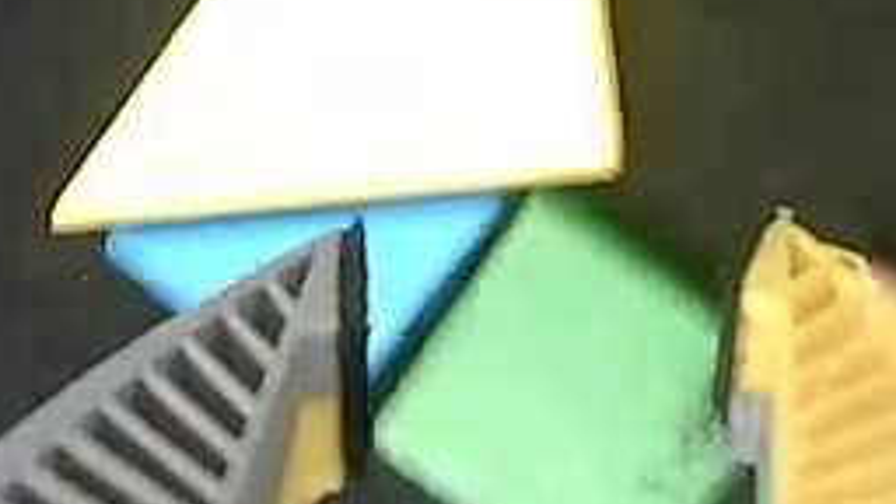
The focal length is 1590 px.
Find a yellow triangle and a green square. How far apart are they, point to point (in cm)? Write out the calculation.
Yellow triangle: pixel (397, 36), depth ≈ 17.4 cm
Green square: pixel (554, 407), depth ≈ 17.7 cm
Offset in the image plane ≈ 4.5 cm
Depth offset = 17.7 - 17.4 = 0.3 cm
Total distance = sqrt(offset in the image plane^2 + depth offset^2) = sqrt(4.5^2 + 0.3^2) = 4.5 cm
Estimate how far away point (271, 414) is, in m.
0.108
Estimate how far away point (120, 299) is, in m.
0.195
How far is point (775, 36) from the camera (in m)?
0.175
